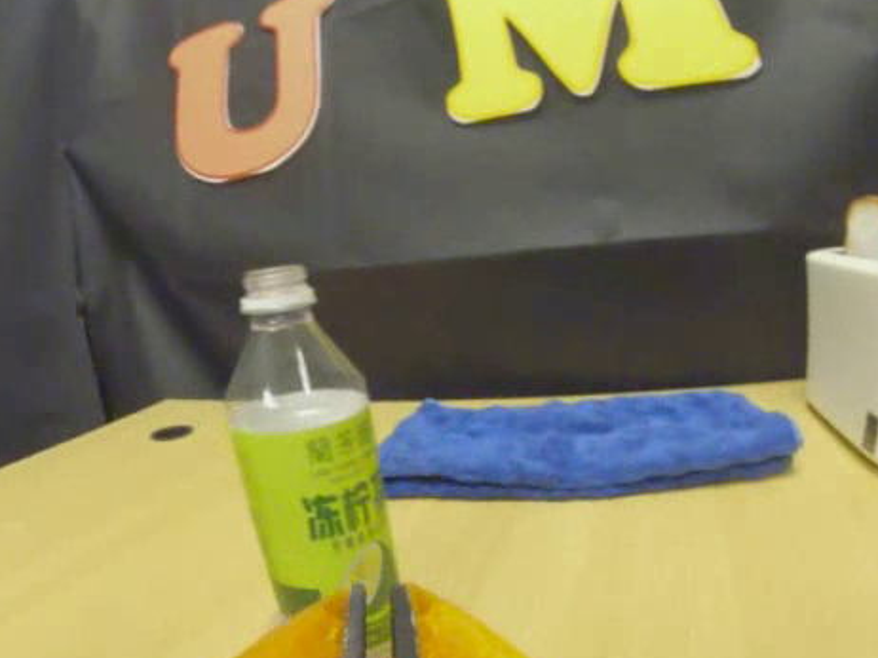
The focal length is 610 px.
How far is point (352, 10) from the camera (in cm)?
70.9
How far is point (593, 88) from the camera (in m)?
0.579
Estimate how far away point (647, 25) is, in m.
0.533
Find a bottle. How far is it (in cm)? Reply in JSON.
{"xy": [299, 398], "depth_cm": 23.0}
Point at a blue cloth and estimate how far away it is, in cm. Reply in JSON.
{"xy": [620, 445], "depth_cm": 44.4}
